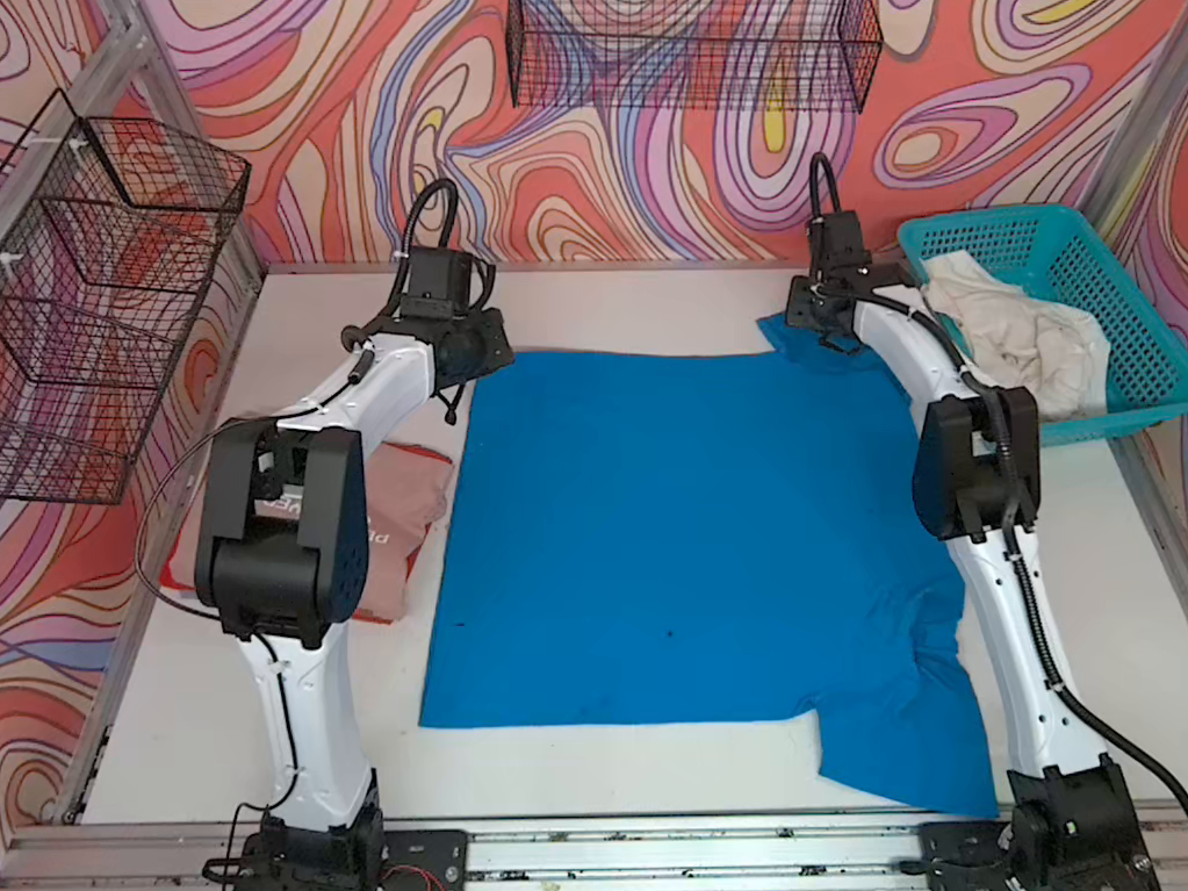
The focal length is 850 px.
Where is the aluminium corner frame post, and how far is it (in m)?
(178, 86), 1.030 m
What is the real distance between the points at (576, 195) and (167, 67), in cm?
52.2
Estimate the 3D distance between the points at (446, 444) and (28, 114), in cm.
53.2
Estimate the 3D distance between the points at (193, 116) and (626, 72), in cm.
54.6
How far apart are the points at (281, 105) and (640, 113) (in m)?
0.456
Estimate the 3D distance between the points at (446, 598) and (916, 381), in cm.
53.3
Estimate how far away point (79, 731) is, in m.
0.872
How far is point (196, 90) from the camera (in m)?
1.049
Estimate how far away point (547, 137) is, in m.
1.125
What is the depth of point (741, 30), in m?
1.026
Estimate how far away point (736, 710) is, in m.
0.836
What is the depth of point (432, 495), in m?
0.959
